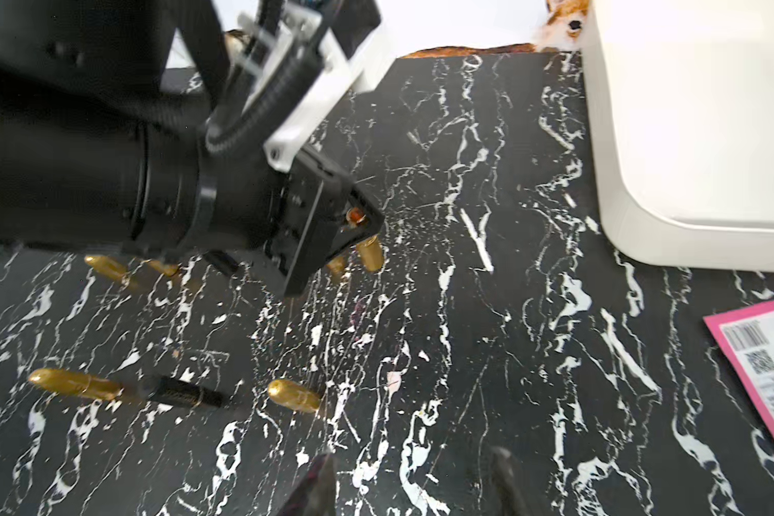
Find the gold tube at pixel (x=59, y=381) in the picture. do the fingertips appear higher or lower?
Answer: lower
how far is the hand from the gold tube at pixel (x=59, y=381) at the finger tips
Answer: approximately 37.5 cm
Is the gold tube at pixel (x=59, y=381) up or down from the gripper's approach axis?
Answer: down
